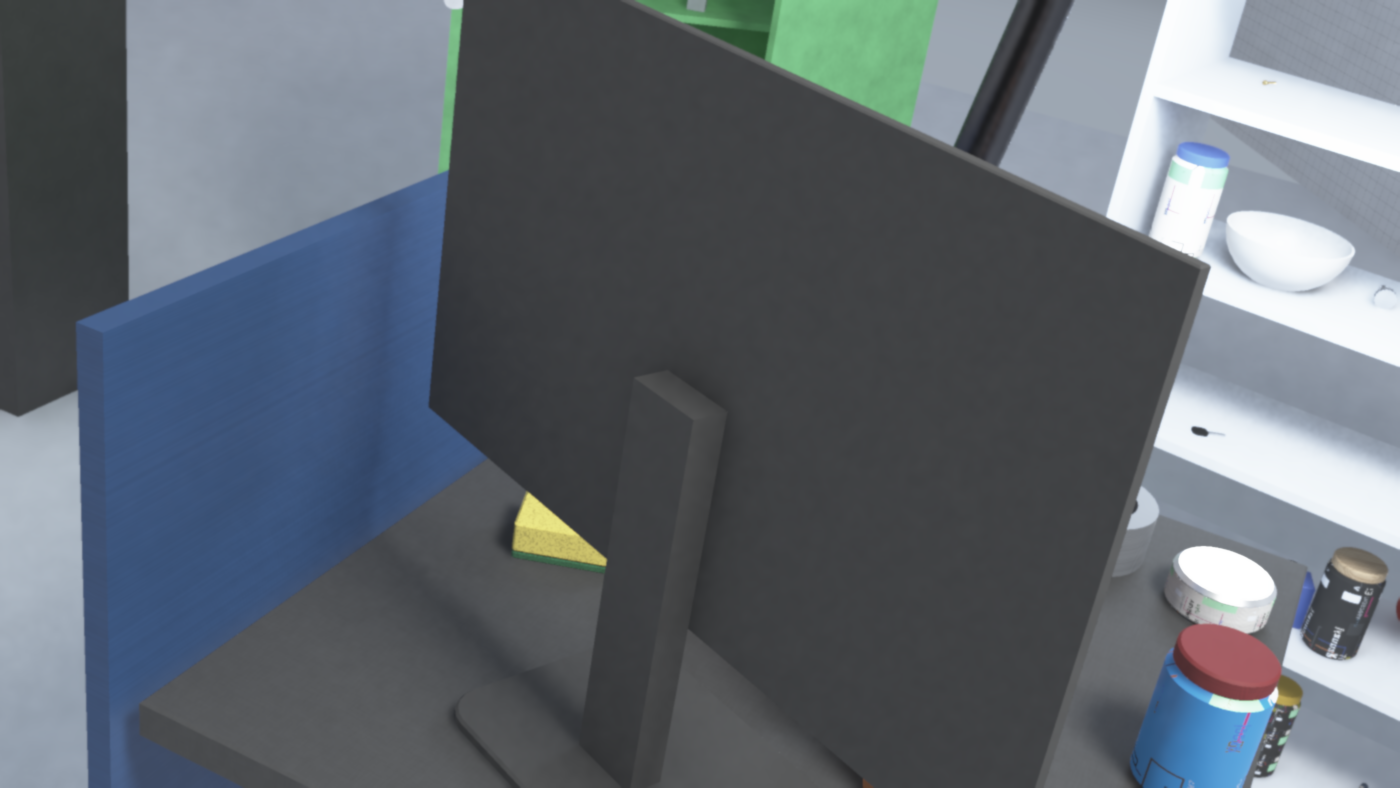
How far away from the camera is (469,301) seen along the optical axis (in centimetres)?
109.1

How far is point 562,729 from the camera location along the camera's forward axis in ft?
3.436

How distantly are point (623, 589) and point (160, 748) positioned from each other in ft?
1.213

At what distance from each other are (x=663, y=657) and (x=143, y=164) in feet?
10.898

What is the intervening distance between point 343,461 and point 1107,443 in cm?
66.0

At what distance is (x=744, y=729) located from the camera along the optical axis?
1.076m

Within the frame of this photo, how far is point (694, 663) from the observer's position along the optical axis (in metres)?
1.150

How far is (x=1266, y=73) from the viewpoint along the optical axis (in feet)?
7.465

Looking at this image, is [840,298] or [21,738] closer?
[840,298]

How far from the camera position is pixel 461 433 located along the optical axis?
113.3 centimetres

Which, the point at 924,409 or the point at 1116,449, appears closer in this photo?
the point at 1116,449

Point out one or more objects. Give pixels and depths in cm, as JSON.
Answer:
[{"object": "jar", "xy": [1206, 710], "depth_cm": 104.4}]

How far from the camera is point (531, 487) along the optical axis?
107.4cm

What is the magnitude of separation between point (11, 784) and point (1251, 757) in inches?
61.65

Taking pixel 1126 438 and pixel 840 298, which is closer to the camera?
pixel 1126 438

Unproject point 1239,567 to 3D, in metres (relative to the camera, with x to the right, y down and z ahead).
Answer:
(0.450, 0.145, 1.326)

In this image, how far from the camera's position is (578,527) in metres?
1.038

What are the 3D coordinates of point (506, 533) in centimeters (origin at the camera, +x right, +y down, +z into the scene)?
(-15.4, 11.1, 126.5)
